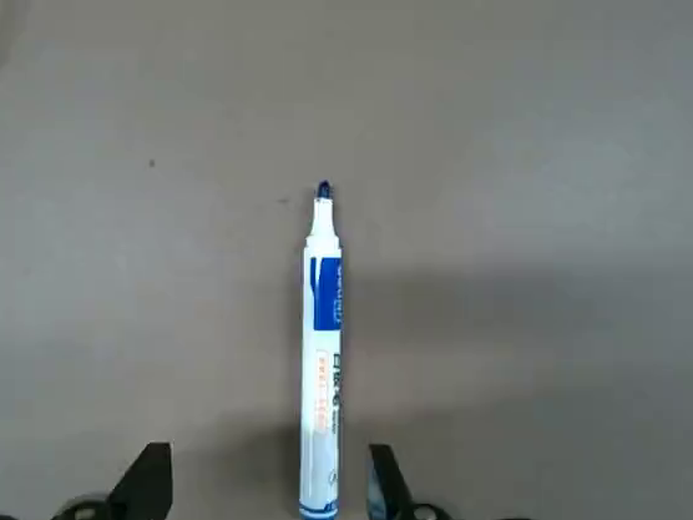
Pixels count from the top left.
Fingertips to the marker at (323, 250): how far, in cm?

~8 centimeters

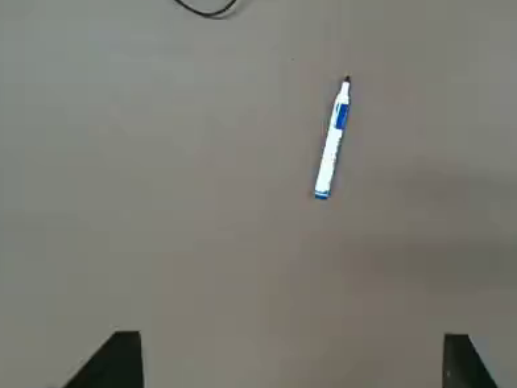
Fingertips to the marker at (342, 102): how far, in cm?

~42 centimeters

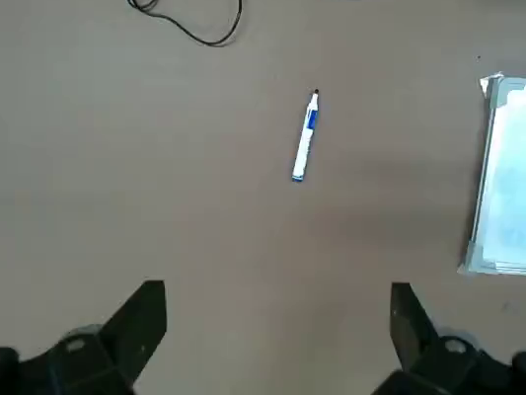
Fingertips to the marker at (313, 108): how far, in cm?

~41 centimeters

